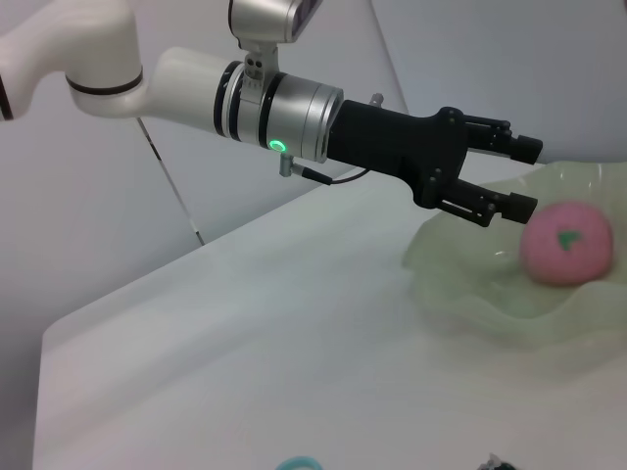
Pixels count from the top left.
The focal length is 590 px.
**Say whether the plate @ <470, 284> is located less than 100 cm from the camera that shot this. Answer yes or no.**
Yes.

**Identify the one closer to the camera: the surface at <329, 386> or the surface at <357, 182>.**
The surface at <329, 386>.

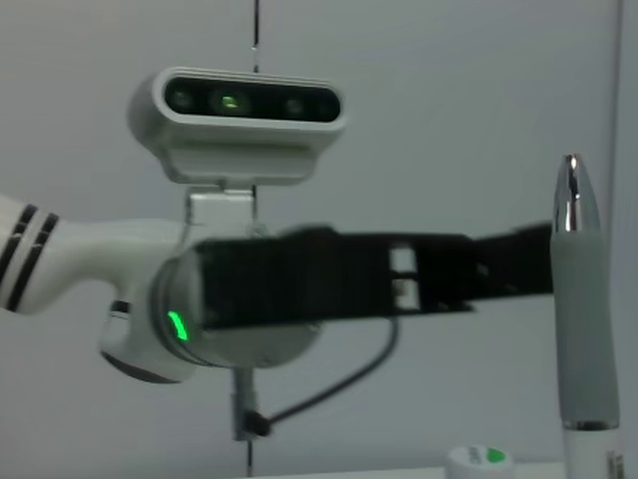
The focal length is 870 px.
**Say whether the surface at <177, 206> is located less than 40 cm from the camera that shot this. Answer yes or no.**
No.

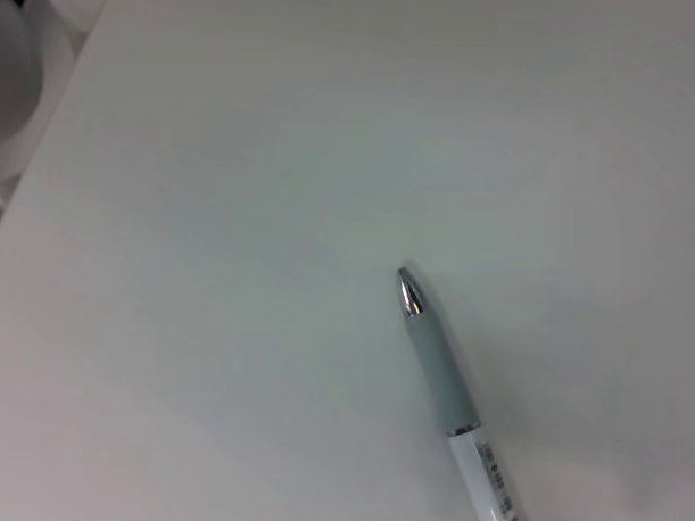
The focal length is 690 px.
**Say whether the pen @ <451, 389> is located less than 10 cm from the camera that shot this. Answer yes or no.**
No.

